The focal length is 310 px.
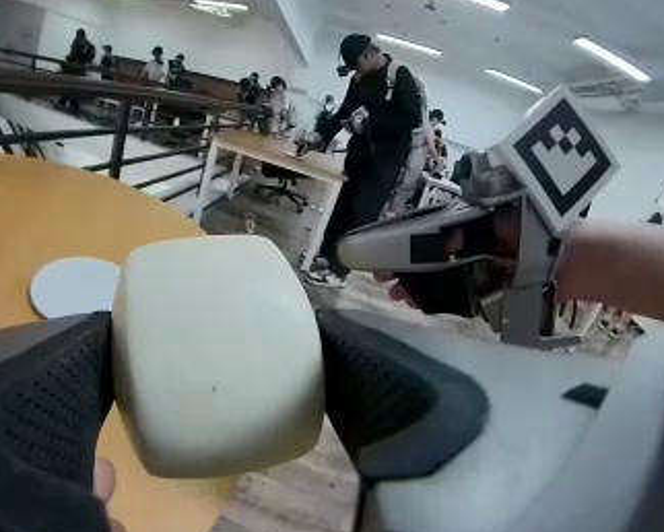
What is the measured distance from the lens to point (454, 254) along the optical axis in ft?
0.759

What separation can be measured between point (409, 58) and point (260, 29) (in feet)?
10.700

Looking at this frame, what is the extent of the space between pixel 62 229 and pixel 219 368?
1.922ft

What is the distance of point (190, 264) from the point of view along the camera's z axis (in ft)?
0.269

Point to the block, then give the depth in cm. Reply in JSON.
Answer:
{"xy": [217, 355], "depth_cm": 7.5}

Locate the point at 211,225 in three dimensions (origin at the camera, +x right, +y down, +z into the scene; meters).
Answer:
(-0.973, -0.299, 2.439)

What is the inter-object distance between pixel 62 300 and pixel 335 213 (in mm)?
2101

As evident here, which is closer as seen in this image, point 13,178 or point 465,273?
point 465,273

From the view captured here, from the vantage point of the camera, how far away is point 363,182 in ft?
6.725

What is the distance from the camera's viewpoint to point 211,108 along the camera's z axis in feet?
6.860

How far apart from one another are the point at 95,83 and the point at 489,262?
1.426 m

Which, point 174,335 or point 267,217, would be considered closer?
point 174,335

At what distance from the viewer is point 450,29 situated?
17.717 ft

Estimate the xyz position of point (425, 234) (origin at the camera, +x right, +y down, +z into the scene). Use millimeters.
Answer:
(65, -20, 226)

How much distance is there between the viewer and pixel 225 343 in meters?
0.077

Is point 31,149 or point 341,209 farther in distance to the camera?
point 31,149

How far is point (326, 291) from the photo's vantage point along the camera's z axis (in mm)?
2408

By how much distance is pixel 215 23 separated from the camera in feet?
15.731
